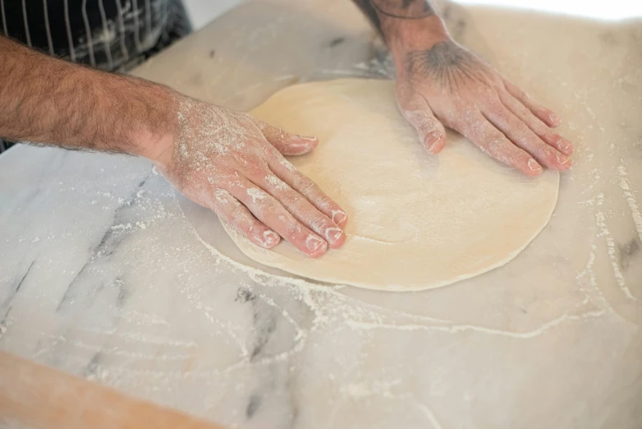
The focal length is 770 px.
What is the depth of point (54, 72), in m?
0.714
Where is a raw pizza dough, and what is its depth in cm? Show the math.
Position in the image: (401, 192)
Edge pixels: (253, 113), (524, 246)
Size in the image = √((524 − 253)² + (246 − 113)²) = 302 px
Actual size ≈ 29.0 cm
Depth = focal length × actual size / size in the image = 770 × 29.0 / 302 = 73.9 cm
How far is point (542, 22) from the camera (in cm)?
97.6
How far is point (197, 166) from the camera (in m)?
0.722
